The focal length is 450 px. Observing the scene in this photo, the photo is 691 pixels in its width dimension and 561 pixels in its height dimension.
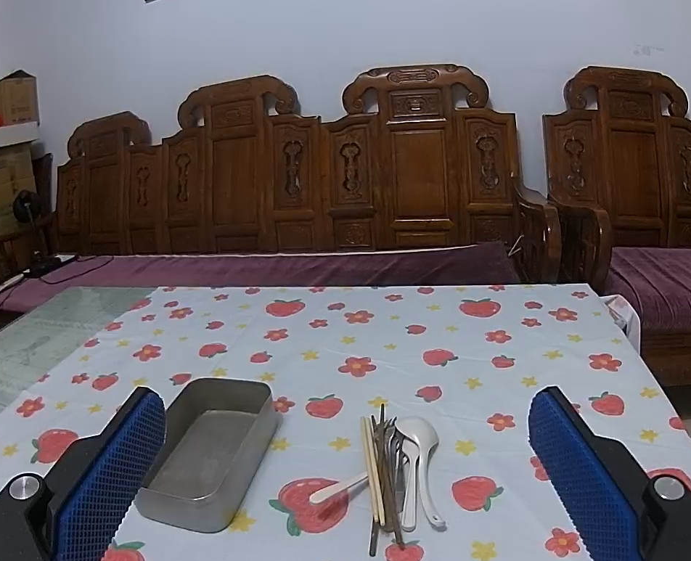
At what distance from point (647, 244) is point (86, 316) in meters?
1.764

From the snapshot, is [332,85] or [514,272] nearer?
[514,272]

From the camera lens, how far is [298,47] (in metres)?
1.526

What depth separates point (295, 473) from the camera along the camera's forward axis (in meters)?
0.469

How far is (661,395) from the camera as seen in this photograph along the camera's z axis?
0.493 metres

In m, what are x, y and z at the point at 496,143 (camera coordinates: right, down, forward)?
(0.525, -0.474, 1.439)

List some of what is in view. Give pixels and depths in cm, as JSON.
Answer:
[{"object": "utensils", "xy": [397, 468], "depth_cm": 45.6}]

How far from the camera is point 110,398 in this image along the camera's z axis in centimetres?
62.1

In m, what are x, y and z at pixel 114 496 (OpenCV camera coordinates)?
(-0.052, 0.049, 0.082)

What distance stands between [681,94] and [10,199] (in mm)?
2930

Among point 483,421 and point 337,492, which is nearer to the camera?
point 337,492

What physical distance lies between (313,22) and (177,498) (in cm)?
162.1

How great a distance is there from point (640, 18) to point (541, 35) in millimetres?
432

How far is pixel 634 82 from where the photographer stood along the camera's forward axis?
1.255 m

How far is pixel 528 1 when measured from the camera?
1.283 meters

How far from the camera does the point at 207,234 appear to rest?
5.658 ft

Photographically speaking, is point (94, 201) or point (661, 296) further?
point (94, 201)

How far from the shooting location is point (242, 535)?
0.384 m
